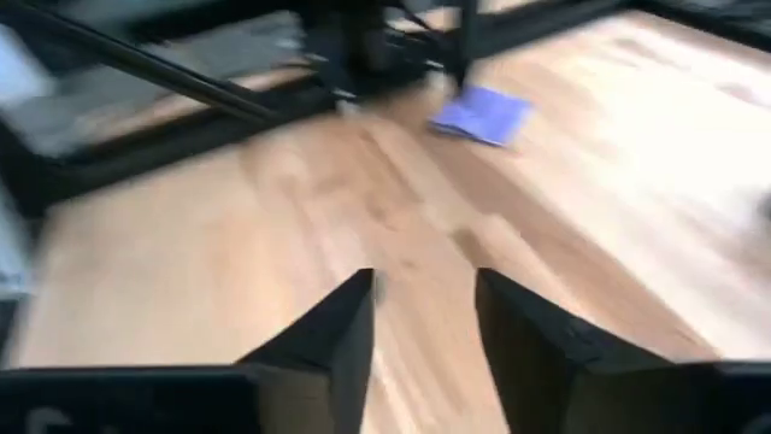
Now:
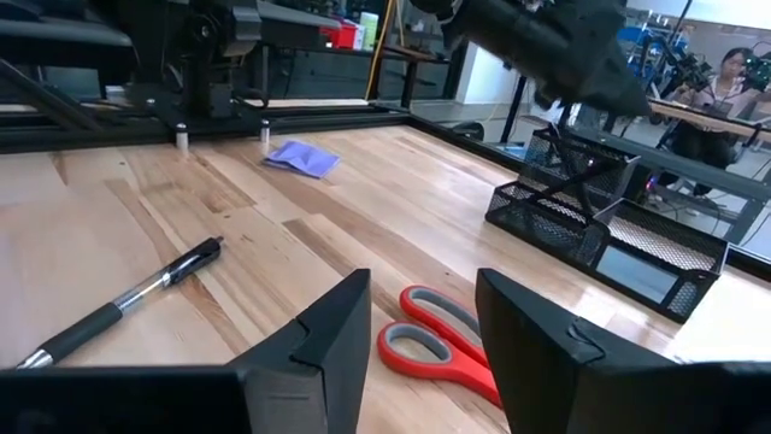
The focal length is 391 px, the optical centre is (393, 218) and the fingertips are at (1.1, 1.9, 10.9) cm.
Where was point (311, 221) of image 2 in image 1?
[484, 229]
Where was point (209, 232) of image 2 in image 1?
[366, 256]
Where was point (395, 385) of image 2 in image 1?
out of view
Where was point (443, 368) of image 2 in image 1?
out of view
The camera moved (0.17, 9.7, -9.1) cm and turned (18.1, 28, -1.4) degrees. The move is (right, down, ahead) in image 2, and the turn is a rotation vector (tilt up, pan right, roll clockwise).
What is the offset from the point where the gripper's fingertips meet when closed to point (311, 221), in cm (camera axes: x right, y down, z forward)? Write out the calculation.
Same point in image 1: (484, 229)
Lens distortion: small
Corrected for the turn = (484, 229) rotated by (-18.1, -28, 1.4) degrees = (285, 361)
Disparity in y = 361 − 221 = 140 px
Pixels from centre = 361 − 218 = 143 px
Depth = (focal length × move down − pixels from centre × move ahead) ÷ disparity = (391 × 9.7 − 143 × (-9.1)) ÷ 140 = (3792.7 − (-1301.3)) ÷ 140 = 5094 ÷ 140 = 36.4 cm
Right of the camera = (x − centre x) × depth ÷ focal length = (311 − 393) × 36.4 ÷ 391 = -7.6 cm
Down from the camera = (y − centre y) × depth ÷ focal length = (221 − 218) × 36.4 ÷ 391 = 0.3 cm
From the fingertips = (right, down, depth) − fingertips = (-7.6, 0.3, 36.4) − (1.1, 1.9, 10.9) = (-8.7, -1.6, 25.5) cm
Between the fingers? no
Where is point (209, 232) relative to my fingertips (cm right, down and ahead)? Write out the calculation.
Same point in image 1: (366, 256)
Lens distortion: small
Corrected for the turn = (366, 256) rotated by (-18.1, -28, 1.4) degrees = (130, 409)
Disparity in y = 409 − 232 = 177 px
Pixels from centre = 409 − 218 = 191 px
Depth = (focal length × move down − pixels from centre × move ahead) ÷ disparity = (391 × 9.7 − 191 × (-9.1)) ÷ 177 = (3792.7 − (-1738.1)) ÷ 177 = 5530.8 ÷ 177 = 31.2 cm
Right of the camera = (x − centre x) × depth ÷ focal length = (209 − 393) × 31.2 ÷ 391 = -14.7 cm
Down from the camera = (y − centre y) × depth ÷ focal length = (232 − 218) × 31.2 ÷ 391 = 1.1 cm
From the fingertips = (right, down, depth) − fingertips = (-14.7, 1.1, 31.2) − (1.1, 1.9, 10.9) = (-15.8, -0.8, 20.3) cm
Between the fingers? no
